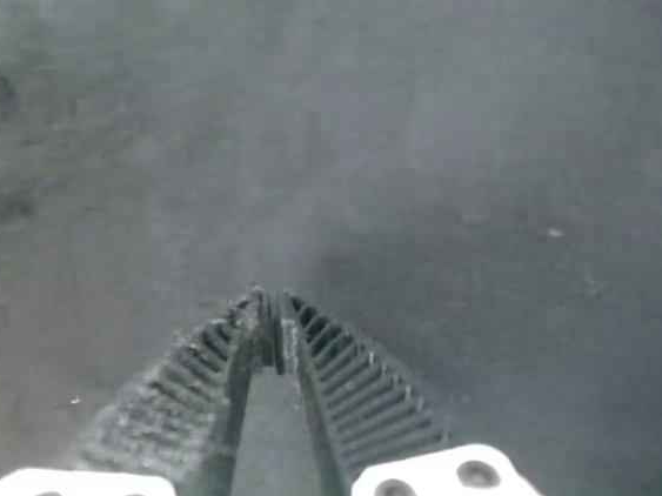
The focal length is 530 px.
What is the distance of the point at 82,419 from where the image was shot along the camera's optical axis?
0.140 m

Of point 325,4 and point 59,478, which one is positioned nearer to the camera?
point 59,478

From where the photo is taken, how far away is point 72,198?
136 millimetres

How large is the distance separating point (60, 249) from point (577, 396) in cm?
13.8

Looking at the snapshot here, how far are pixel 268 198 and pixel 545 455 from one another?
0.317 ft

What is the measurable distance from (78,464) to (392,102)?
103 millimetres

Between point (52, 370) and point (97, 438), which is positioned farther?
point (52, 370)

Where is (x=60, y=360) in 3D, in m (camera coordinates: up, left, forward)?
(-0.029, 0.070, 0.138)

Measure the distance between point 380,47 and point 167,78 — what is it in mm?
54

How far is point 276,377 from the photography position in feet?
0.452

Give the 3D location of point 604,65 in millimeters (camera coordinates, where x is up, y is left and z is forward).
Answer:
(46, -68, 135)

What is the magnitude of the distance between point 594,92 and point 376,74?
0.054 meters

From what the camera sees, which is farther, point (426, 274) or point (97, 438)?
point (426, 274)

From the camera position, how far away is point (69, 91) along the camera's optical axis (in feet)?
0.439

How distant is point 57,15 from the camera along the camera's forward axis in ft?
0.435

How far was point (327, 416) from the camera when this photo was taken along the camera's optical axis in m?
0.091

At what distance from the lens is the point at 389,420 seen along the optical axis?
90mm

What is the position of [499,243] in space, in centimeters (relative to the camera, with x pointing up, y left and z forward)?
(0.1, -4.3, 13.7)

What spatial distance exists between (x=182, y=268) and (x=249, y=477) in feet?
0.188

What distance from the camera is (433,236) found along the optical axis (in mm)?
137

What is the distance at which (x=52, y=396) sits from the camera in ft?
0.457
